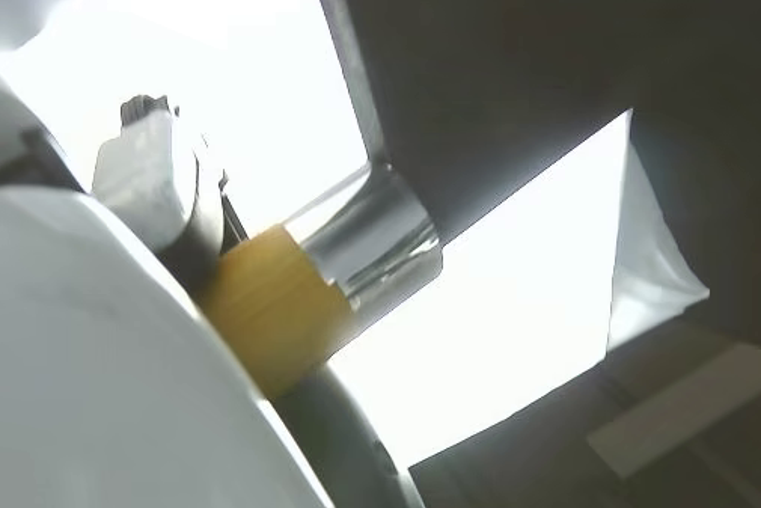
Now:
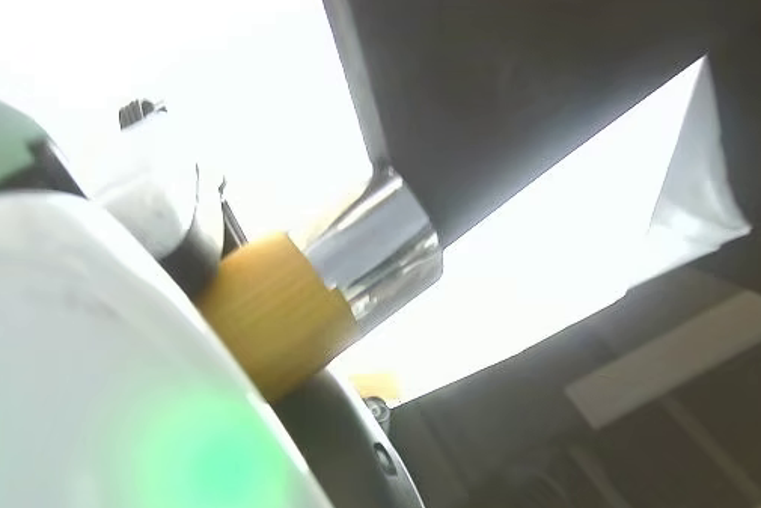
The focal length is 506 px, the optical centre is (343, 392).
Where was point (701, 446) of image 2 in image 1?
[736, 491]
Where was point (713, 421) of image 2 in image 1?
[746, 464]
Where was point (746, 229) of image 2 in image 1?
[706, 293]
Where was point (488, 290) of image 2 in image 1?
[467, 362]
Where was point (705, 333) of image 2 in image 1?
[727, 376]
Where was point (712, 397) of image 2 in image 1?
[742, 439]
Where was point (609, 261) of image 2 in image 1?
[582, 327]
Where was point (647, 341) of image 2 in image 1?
[667, 386]
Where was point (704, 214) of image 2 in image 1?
[663, 282]
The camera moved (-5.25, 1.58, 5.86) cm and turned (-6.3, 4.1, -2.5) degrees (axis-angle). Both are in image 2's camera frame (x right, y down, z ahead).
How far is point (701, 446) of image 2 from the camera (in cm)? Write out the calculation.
In image 1: (736, 491)
Lens distortion: too large to triangulate
Depth ≈ 169.9 cm
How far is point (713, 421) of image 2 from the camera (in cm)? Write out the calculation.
In image 1: (746, 464)
Lens distortion: too large to triangulate
Depth ≈ 171.0 cm
